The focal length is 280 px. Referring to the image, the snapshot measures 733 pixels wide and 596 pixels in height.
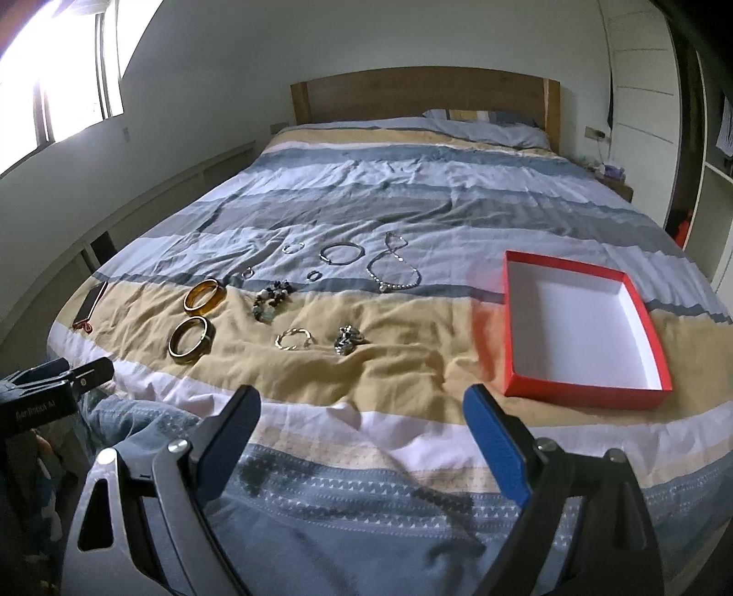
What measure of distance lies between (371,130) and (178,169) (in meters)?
1.177

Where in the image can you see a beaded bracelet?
(271,299)

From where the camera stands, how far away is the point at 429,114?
142.7 centimetres

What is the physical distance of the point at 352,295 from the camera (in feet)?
1.163

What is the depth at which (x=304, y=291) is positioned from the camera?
376 millimetres

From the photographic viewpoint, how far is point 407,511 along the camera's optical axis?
142 mm

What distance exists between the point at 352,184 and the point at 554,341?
641mm

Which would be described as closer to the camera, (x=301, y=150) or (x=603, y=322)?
(x=603, y=322)

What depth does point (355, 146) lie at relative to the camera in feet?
4.031

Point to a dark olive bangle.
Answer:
[190, 346]

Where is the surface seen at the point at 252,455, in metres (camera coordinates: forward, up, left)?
(0.183, -0.112, 0.084)

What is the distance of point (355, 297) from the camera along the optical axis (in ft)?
1.147

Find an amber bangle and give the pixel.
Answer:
(205, 297)

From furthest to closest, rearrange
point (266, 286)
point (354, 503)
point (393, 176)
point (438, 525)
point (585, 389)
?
point (393, 176) → point (266, 286) → point (585, 389) → point (354, 503) → point (438, 525)

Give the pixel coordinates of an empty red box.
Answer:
(577,327)

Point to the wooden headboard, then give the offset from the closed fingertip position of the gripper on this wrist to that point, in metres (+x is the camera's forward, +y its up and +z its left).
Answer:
(424,94), offset (1.252, 1.402, -0.395)

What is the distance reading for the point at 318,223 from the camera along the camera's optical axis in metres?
0.537

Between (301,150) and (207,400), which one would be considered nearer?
(207,400)

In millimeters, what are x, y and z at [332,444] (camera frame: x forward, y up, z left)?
(198, -104, 23)

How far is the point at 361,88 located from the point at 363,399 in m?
1.959

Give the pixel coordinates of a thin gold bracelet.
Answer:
(294, 339)

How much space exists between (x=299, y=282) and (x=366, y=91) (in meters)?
1.758

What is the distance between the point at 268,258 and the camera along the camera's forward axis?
1.503 feet
